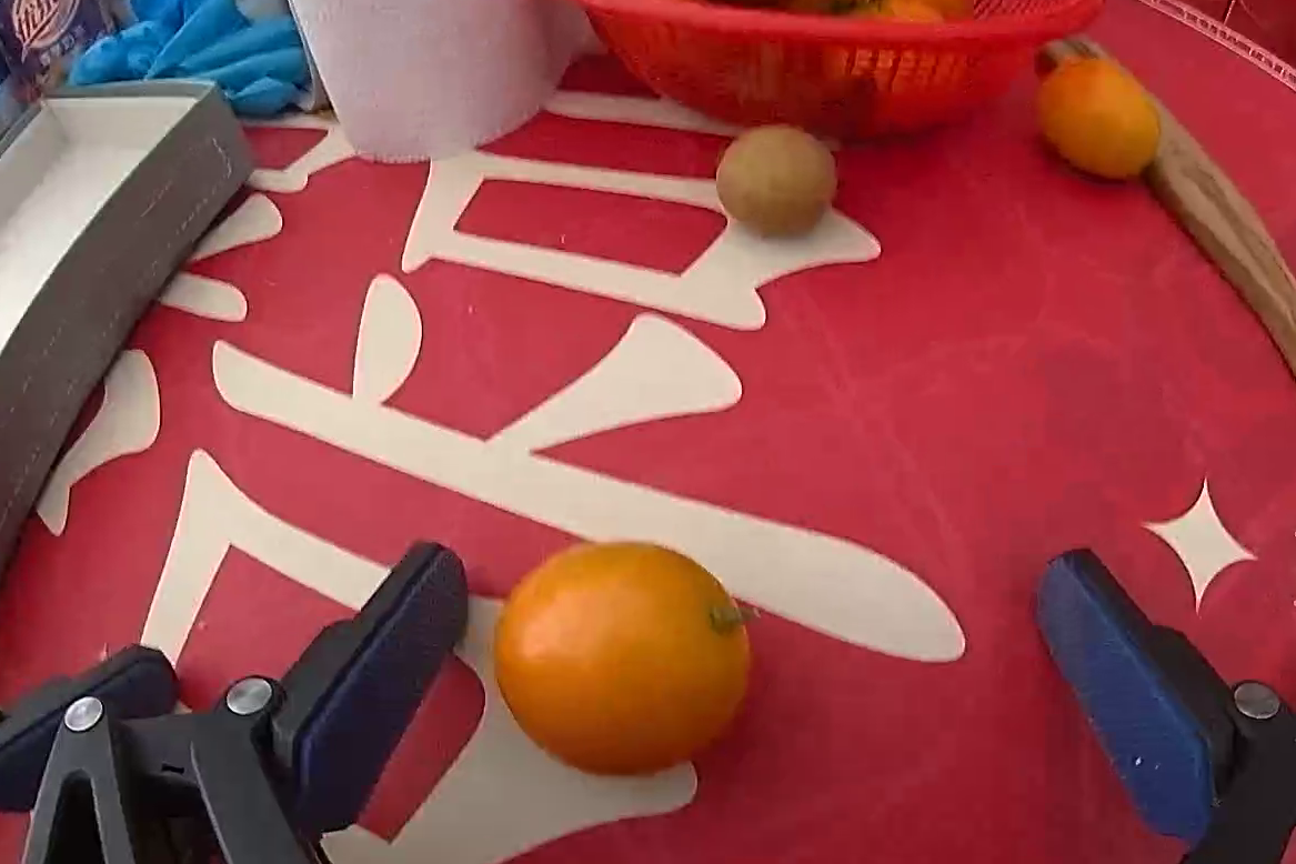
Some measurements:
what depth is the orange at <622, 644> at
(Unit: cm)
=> roughly 7.9cm
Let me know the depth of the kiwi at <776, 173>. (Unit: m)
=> roughly 0.144m
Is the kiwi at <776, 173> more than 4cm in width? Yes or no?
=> no
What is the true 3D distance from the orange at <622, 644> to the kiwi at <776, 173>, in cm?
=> roughly 10.1cm
